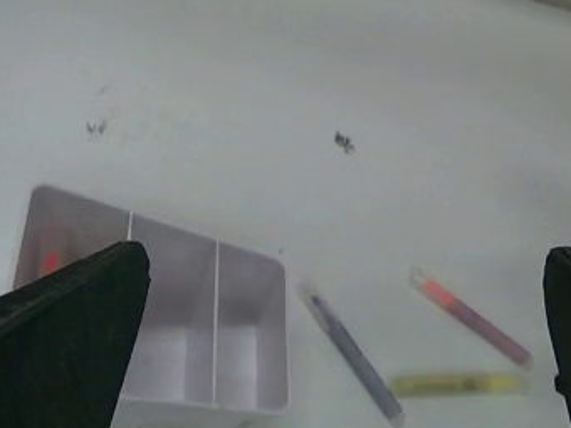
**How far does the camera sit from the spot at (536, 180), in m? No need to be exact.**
0.60m

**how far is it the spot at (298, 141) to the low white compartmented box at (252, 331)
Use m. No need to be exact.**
0.17m

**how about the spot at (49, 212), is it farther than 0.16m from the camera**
Yes

